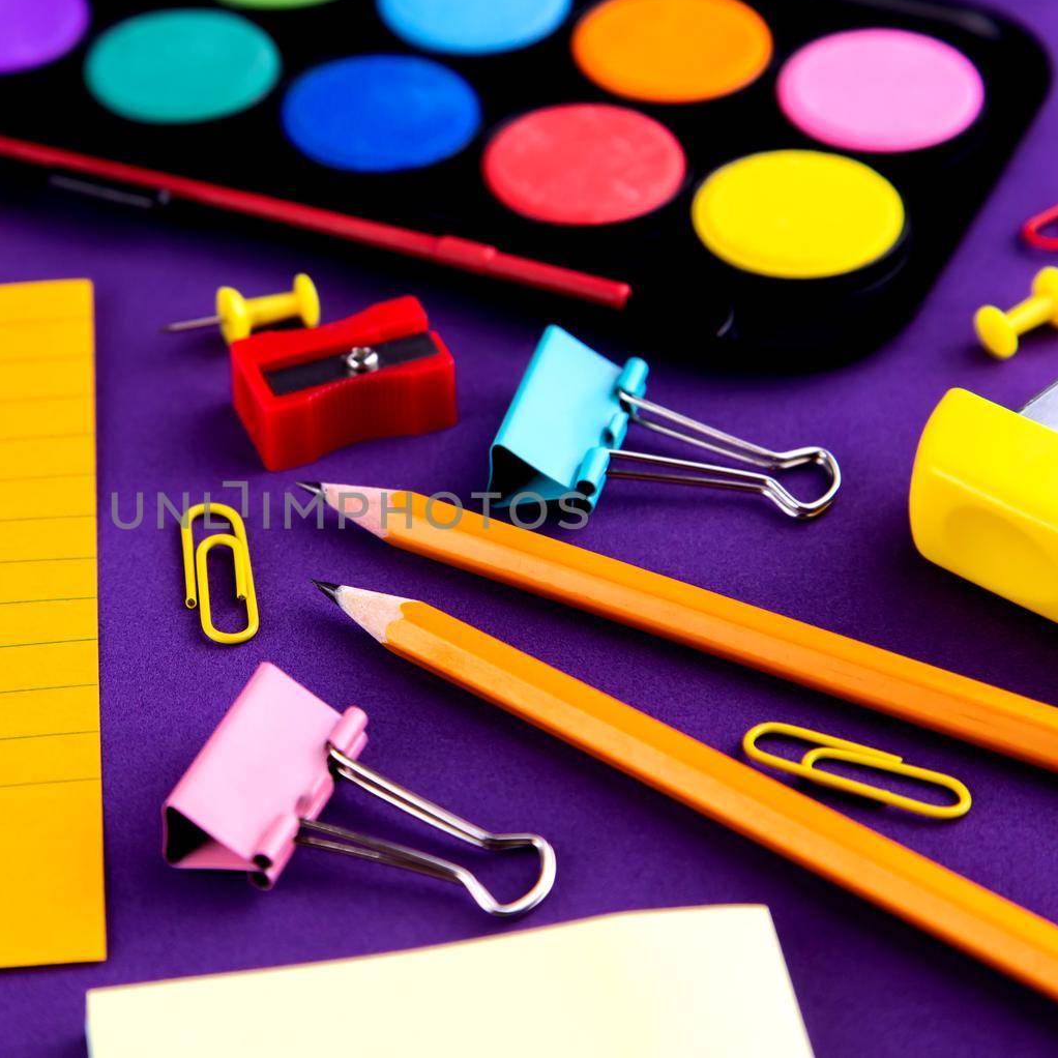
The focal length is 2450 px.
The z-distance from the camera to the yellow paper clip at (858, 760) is 29.3 centimeters.
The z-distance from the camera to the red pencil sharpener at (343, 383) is 32.3 centimeters.
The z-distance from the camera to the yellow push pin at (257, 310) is 34.3 centimeters.
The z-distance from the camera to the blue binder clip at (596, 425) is 32.4 centimeters.
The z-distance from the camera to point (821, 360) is 33.4 centimeters.
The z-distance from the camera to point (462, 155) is 34.9 centimeters.
